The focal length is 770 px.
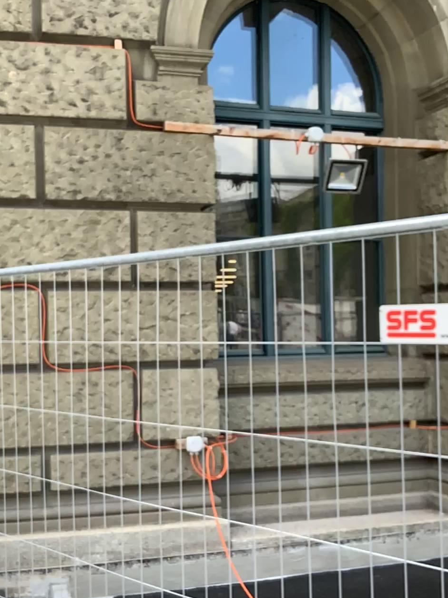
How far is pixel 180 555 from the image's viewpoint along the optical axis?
474cm

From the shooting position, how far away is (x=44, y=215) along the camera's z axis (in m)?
4.74

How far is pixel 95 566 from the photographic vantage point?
467 centimetres

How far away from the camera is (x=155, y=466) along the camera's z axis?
483cm

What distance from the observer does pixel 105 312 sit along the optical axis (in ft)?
15.5

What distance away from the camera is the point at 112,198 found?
15.9ft

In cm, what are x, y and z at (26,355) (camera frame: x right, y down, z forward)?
(-120, 34, 463)

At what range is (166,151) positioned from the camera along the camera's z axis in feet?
16.2

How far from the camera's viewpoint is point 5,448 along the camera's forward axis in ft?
15.3

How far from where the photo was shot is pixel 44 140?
4.77m
